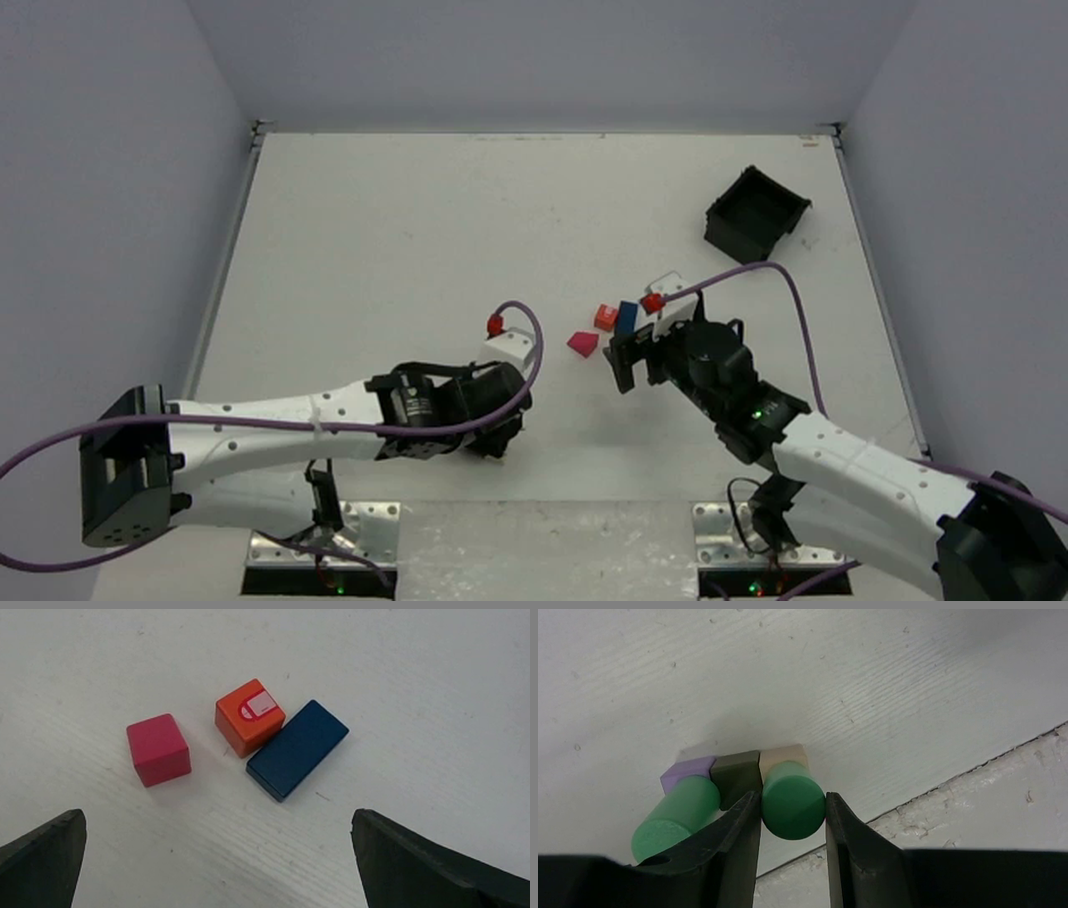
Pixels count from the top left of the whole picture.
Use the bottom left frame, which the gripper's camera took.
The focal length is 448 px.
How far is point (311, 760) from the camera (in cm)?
25.6
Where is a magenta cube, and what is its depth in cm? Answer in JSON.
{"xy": [158, 749], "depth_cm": 23.5}
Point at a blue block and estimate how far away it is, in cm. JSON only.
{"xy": [297, 749], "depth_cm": 25.8}
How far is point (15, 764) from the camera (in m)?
0.265
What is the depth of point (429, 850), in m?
0.103
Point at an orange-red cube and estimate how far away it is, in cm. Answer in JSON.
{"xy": [250, 717], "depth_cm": 24.7}
